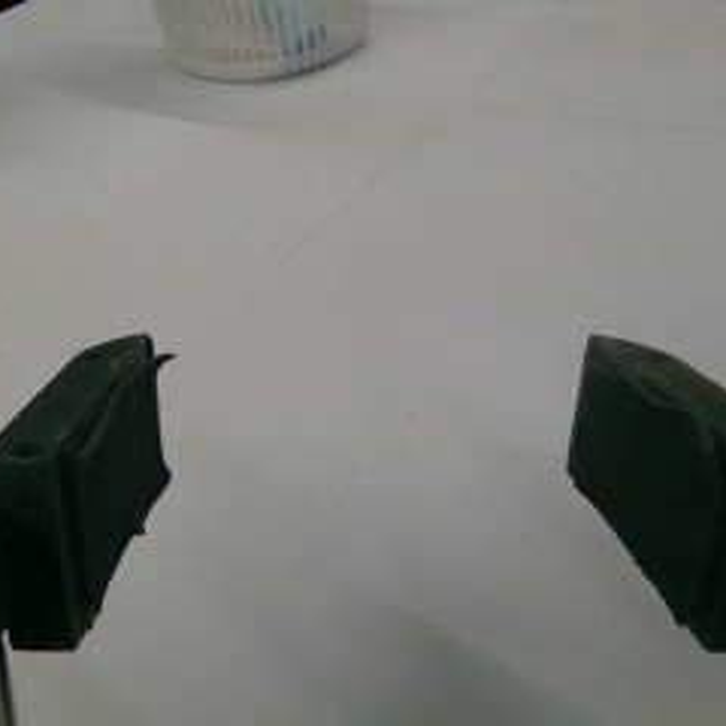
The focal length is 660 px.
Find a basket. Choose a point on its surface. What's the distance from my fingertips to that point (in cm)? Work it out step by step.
Where the fingertips would meet: pixel (365, 401), depth ≈ 11.2 cm
Basket: pixel (261, 34), depth ≈ 34.3 cm
Forward = object depth − fingertip depth = 34.3 − 11.2 = 23.1 cm
Right of the fingertips ≈ -3.6 cm
Down from the fingertips ≈ -17.8 cm
Total distance = √(forward² + right² + down²) = √(23.1² + (-3.6)² + (-17.8)²) = 29.4 cm
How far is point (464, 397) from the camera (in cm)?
17.5
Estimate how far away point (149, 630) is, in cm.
14.2
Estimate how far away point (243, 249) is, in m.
0.244
